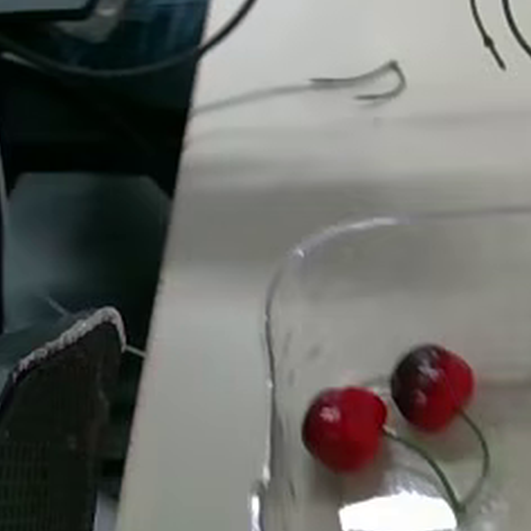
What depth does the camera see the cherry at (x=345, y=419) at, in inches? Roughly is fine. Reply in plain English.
Relative to the camera, the cherry at (x=345, y=419) sits at a depth of 13 in.

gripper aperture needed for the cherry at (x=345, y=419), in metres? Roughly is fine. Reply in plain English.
For the cherry at (x=345, y=419), the width is 0.03 m.

